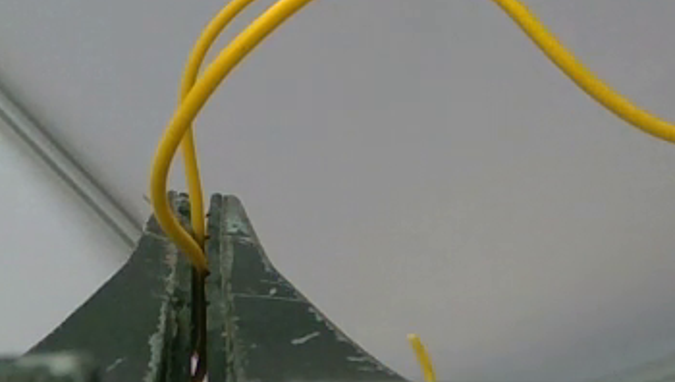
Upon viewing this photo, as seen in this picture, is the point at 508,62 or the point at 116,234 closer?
the point at 508,62

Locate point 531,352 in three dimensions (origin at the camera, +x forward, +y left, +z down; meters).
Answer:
(1.009, -0.213, 0.179)

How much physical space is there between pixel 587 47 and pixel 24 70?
0.585 metres

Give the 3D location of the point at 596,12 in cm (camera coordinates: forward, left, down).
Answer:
(75.8, -22.3, -15.7)

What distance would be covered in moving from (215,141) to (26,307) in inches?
10.46

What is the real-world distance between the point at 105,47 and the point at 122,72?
0.033 m

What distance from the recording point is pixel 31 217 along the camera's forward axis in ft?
2.934

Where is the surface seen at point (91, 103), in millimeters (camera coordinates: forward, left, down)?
(906, 277, -98)

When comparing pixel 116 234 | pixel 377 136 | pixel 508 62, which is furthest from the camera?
pixel 116 234

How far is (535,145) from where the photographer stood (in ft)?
2.779

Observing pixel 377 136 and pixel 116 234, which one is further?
pixel 116 234

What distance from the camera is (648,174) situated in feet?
2.781

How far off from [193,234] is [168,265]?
1.2cm

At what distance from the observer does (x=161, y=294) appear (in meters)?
0.099

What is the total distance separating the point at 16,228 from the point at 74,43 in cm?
21.0

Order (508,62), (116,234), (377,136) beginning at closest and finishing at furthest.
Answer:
(508,62)
(377,136)
(116,234)

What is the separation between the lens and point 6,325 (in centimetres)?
80.9

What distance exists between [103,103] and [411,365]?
1.598 ft

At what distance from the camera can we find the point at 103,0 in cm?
82.7

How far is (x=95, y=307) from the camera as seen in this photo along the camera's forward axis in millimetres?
95

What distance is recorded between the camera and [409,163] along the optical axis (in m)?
0.882

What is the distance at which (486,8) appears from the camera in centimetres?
77.1
